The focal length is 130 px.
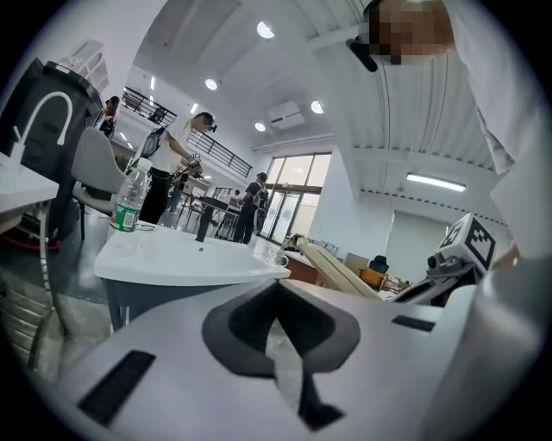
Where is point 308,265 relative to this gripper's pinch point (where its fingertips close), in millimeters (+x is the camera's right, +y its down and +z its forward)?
(281, 367, 992)

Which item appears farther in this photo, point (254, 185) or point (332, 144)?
point (332, 144)

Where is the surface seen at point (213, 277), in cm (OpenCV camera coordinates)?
(-16.3, 15.6, 30.6)

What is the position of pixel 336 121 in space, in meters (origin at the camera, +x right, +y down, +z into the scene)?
(0.887, -1.410, 1.537)

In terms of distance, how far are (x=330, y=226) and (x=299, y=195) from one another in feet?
5.92

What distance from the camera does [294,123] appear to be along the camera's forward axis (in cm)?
435.3

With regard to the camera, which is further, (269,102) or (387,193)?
(269,102)

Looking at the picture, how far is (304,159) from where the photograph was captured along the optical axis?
17.301 ft

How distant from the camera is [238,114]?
181.29 inches

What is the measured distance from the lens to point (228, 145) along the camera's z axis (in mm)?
5199

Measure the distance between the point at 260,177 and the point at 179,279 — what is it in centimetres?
241.8

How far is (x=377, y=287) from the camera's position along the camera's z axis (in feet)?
7.91

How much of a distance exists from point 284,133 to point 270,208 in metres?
3.43

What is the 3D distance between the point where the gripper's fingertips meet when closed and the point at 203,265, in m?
0.34

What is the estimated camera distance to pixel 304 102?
10.922 ft

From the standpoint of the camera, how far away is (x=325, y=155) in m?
4.78

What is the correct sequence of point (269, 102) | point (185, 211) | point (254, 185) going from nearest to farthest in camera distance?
point (254, 185), point (185, 211), point (269, 102)

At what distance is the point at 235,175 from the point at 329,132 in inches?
174.58

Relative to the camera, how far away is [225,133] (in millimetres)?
4892

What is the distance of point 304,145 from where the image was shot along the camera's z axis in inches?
204.12

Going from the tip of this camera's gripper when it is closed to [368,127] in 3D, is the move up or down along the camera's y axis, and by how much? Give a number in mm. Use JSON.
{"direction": "up", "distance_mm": 1462}

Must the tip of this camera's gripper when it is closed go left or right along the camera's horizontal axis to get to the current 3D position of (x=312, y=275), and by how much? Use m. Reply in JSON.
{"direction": "right", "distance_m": 0.313}

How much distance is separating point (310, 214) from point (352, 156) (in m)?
2.61

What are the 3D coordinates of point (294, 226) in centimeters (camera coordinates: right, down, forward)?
(68.4, 30.7, 470.0)

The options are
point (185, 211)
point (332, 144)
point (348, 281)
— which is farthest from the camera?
point (332, 144)

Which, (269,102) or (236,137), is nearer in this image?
(269,102)

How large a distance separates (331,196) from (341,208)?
19.87 inches
